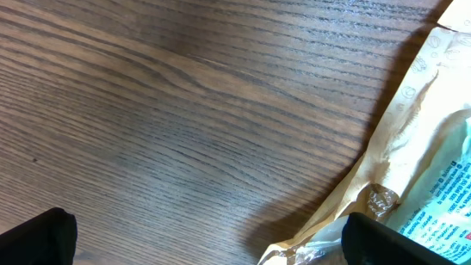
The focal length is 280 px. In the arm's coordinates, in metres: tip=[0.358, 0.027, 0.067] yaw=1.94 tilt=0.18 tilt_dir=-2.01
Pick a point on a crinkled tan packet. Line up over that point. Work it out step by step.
Crinkled tan packet: at (437, 96)
Where the gripper would land: (220, 143)
Error right in the image ≈ 0.107 m
Error up in the image ≈ 0.034 m
Image right, in the arm's axes = (cos(yaw), sin(yaw)) = (cos(1.94), sin(1.94)) = (-0.361, 0.933)
Image up, in the arm's axes = (-sin(yaw), cos(yaw)) = (-0.933, -0.361)
Move = error right × image right + error up × image up = 0.107 × (-0.361, 0.933) + 0.034 × (-0.933, -0.361) = (-0.070, 0.088) m
Goal = tip + move = (0.358, 0.027) + (-0.070, 0.088) = (0.288, 0.115) m
Distance to move = √((-0.070)² + 0.088²) = 0.112 m
Lined up already (within 0.02 m)? 0.112 ≥ 0.02, so no
